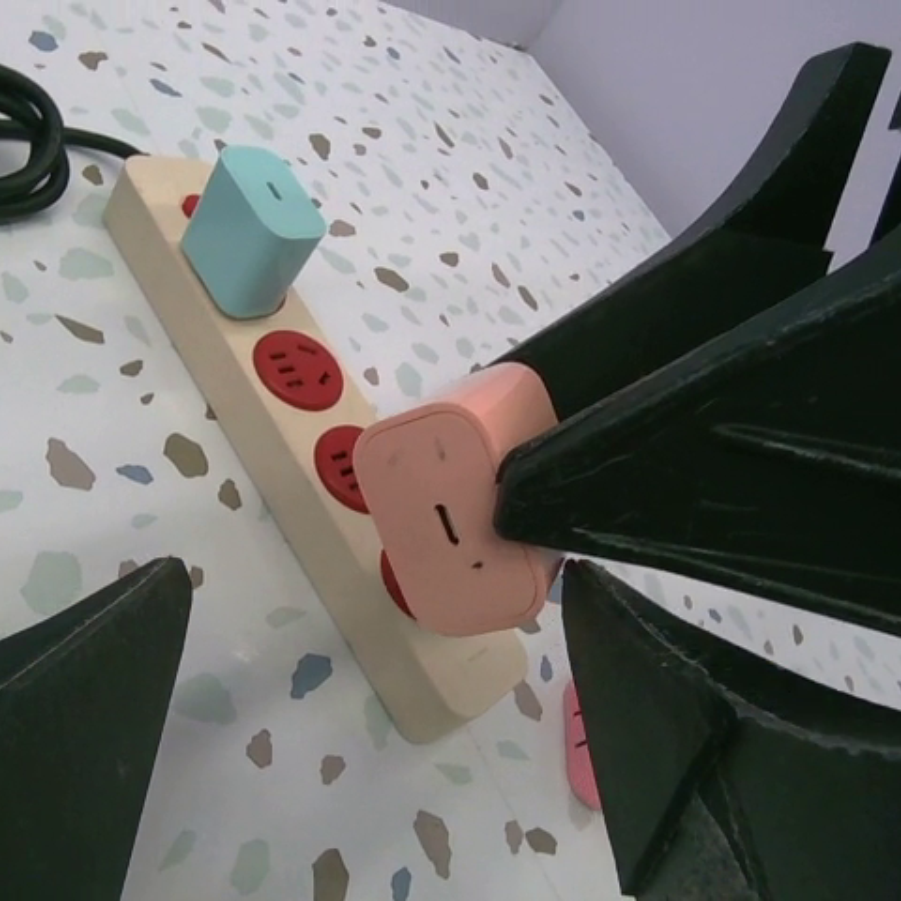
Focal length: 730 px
- Flicking between left and right images of a stereo camera here, which would appear to jump less: the pink square adapter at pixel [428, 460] or the beige power strip?
= the beige power strip
- Is the claim 'the beige power strip is nearer the camera than the pink square adapter' false?
= yes
- If the picture loses rows of pixels from its bottom, does the pink square adapter outlast the beige power strip?
= yes
- If a laser pointer held at the teal plug put its dot on the pink square adapter, in which direction across the image was it shining, left or right?
= right
- If someone said the teal plug is to the right of the beige power strip in this photo, would they be wrong?
= yes
- A scan reads the image's pixels row by row starting from the top. Which does it reach first, the pink square adapter or the beige power strip?
= the pink square adapter
